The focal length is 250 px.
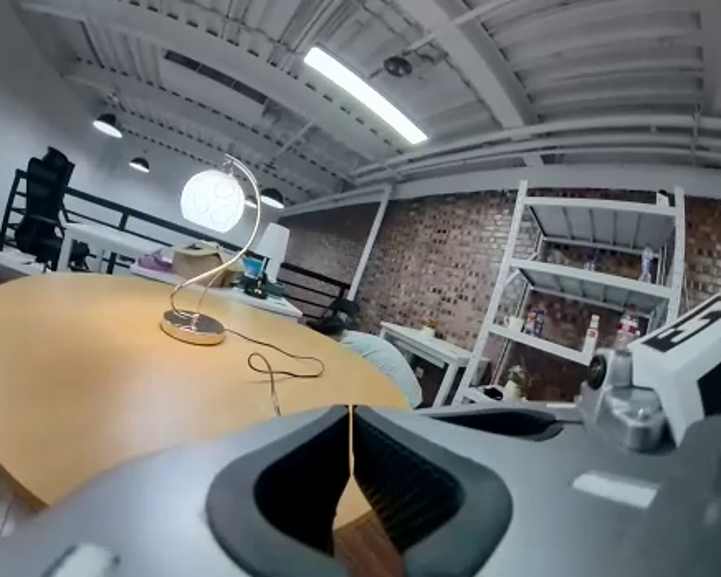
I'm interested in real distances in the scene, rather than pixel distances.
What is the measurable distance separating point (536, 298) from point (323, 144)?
338.4 centimetres

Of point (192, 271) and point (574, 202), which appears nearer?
point (192, 271)

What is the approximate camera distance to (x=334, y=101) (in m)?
2.439

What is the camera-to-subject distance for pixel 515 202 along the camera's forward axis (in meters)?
2.119

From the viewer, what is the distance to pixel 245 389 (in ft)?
1.264

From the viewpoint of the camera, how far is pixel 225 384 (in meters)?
0.374

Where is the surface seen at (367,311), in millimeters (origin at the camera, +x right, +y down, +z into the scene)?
(99, 307, 3276)

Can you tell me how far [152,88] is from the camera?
8.328ft

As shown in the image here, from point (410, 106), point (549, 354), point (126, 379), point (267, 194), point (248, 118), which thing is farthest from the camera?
point (267, 194)

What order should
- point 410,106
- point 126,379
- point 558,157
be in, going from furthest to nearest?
1. point 410,106
2. point 558,157
3. point 126,379

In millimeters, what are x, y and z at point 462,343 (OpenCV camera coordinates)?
(939, 505, 2199)

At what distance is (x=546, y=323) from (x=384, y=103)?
2098 mm

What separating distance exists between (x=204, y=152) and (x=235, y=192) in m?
5.519

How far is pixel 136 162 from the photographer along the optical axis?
11.802 feet

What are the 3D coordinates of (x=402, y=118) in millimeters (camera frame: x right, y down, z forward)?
(351, -1368, 1758)

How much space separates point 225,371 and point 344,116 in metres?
3.221

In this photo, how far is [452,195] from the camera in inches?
106.87

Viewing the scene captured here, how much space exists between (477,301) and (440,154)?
1732mm

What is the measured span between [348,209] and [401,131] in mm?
2427

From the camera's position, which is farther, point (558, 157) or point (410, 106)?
point (410, 106)

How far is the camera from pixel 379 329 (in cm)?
302.7

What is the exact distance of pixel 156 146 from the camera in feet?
12.370

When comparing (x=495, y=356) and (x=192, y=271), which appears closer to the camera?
(x=192, y=271)
